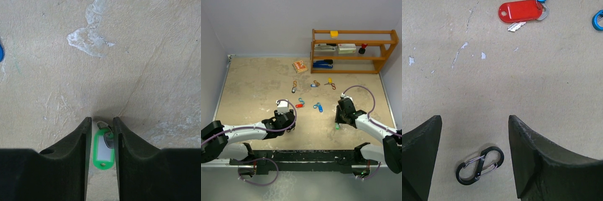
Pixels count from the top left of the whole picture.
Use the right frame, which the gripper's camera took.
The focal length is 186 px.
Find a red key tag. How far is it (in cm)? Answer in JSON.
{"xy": [520, 11], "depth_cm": 19.7}
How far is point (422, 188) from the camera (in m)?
0.10
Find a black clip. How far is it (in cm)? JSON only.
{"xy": [479, 164], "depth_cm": 18.2}
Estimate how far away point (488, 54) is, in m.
0.19
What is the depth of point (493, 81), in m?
0.19
